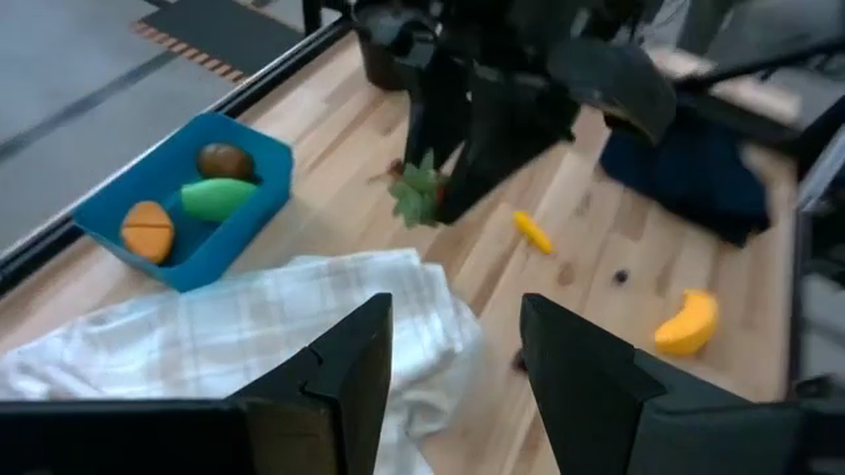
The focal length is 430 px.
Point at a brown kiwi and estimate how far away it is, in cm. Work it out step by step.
Position in the image: (227, 160)
Edge pixels: (225, 177), (227, 144)
Apparent size = sqrt((227 - 225)^2 + (177 - 144)^2) = 33 px
Real size ≈ 3.8 cm
Distance from the camera = focal length * real size / apparent size = 430 * 3.8 / 33 = 49.5 cm
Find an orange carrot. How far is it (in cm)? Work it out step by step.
Position in the image: (147, 230)
Edge pixels: (137, 255), (161, 207)
Apparent size = sqrt((161 - 137)^2 + (255 - 207)^2) = 54 px
Real size ≈ 5.6 cm
Distance from the camera = focal length * real size / apparent size = 430 * 5.6 / 54 = 44.6 cm
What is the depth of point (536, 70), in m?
0.182
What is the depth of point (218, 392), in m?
0.353
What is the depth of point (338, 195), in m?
0.523
